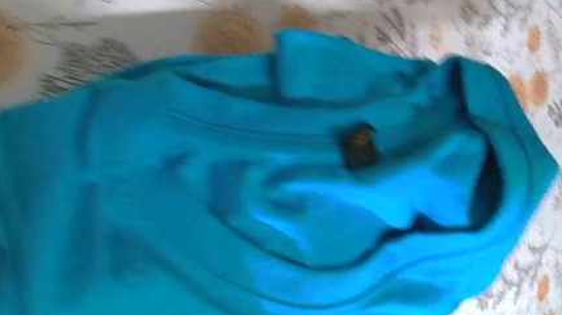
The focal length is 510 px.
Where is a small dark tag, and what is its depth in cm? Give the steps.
Position in the image: (355, 146)
Endpoints: (356, 127), (362, 168)
Span in the image = √((362 − 356)² + (168 − 127)²) = 41 px
Real span ≈ 1.6 cm
Distance from the camera = focal length × real span ÷ span in the image = 510 × 1.6 ÷ 41 = 19.9 cm
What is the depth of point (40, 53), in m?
0.184
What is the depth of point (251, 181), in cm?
17.5
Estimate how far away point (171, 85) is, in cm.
16.2
